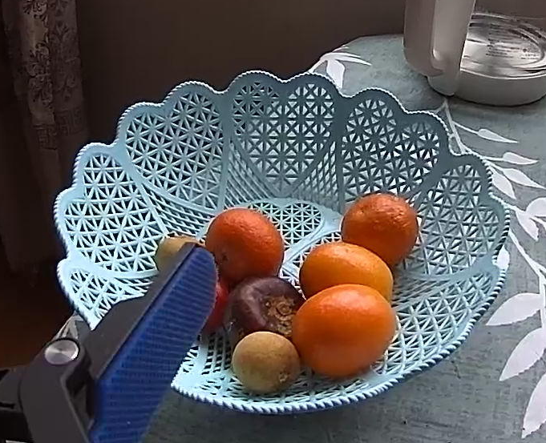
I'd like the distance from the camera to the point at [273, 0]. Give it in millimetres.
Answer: Around 692 millimetres.
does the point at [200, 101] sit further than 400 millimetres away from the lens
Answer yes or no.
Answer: No.
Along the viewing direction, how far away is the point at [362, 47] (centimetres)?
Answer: Around 50.4 centimetres.
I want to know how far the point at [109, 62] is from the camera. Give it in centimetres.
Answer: Around 91.7 centimetres.
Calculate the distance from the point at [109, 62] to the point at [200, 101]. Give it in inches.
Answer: Around 28.4 inches.
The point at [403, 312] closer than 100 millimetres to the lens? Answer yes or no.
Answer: No.
